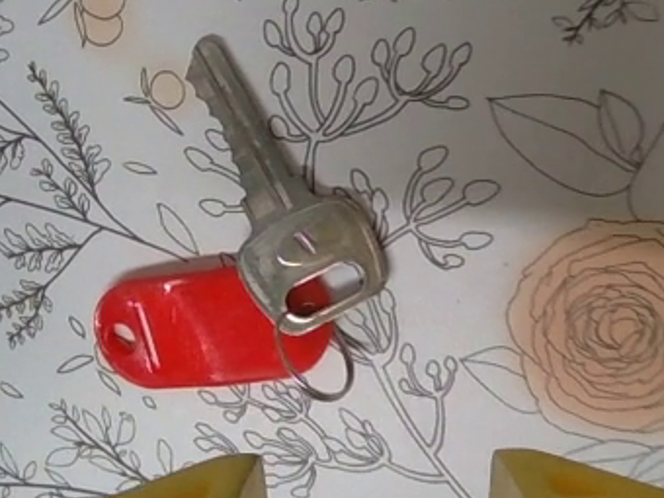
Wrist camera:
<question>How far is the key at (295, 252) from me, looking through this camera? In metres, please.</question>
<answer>I'd estimate 0.138 m.</answer>
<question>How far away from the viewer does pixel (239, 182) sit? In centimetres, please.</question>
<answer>The depth is 13.8 cm.</answer>
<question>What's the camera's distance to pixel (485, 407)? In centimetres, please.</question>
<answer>13.8 cm from the camera.</answer>
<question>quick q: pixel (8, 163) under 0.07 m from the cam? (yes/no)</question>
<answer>no</answer>
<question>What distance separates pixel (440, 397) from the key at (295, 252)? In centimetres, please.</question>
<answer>3.7 cm</answer>
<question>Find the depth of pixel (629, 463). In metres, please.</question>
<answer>The depth is 0.134 m.</answer>
